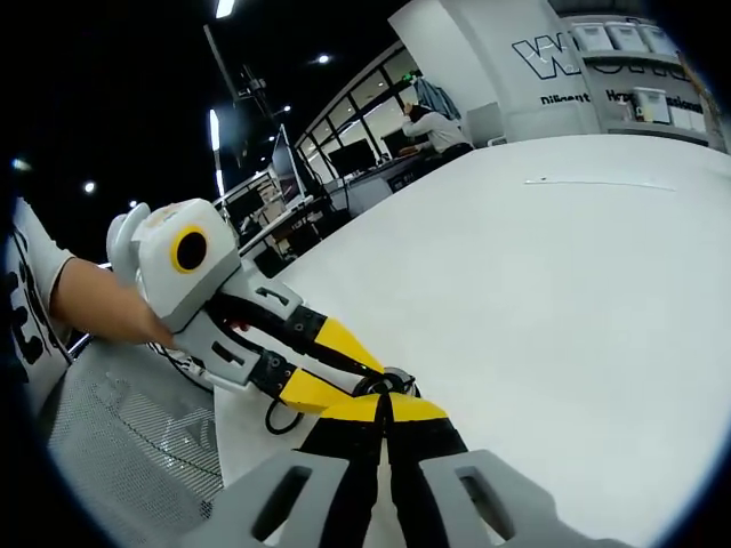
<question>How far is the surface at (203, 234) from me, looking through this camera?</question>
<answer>120 millimetres.</answer>
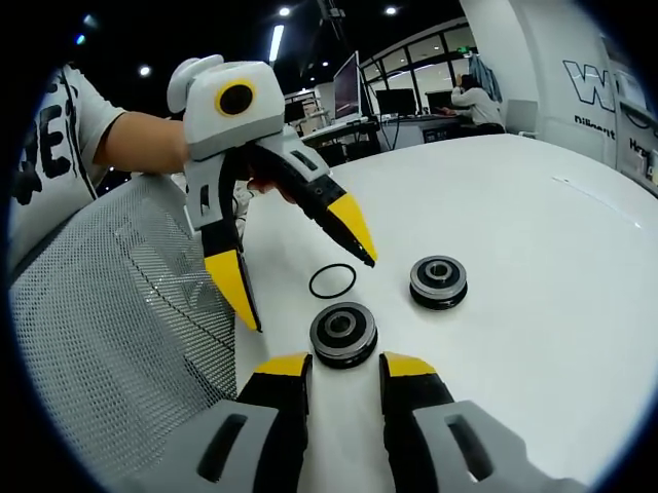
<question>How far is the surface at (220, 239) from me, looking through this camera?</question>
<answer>117 millimetres.</answer>
